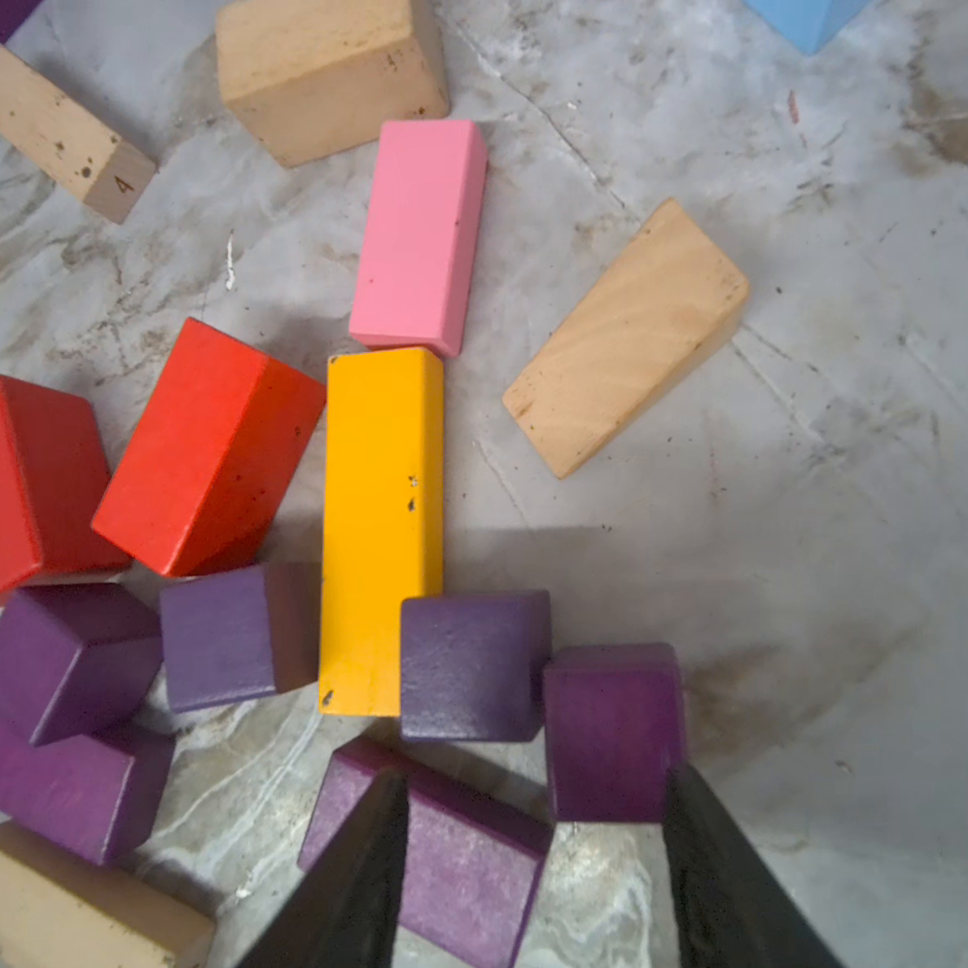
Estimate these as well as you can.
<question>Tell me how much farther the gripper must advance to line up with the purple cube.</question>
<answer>The purple cube: 1.8 centimeters.</answer>
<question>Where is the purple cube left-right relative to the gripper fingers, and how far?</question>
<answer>About 1.5 centimeters right.</answer>
